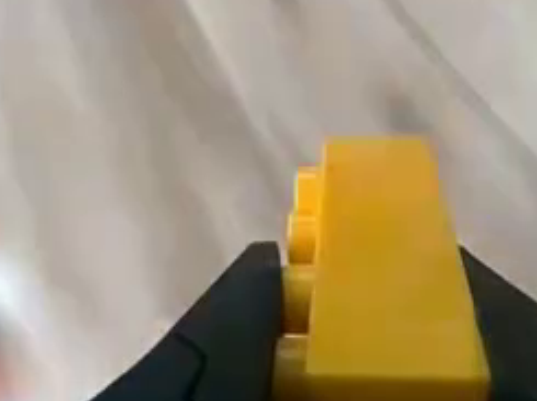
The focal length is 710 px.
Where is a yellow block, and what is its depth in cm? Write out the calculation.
Position in the image: (395, 362)
Opposite edges: (310, 341), (481, 341)
Span in pixels = 481 − 310 = 171 px
True span ≈ 1.8 cm
Depth = focal length × true span / span in pixels = 710 × 1.8 / 171 = 7.5 cm
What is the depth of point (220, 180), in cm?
36.5
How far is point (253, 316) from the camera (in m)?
0.079
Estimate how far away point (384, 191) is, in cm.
10.6
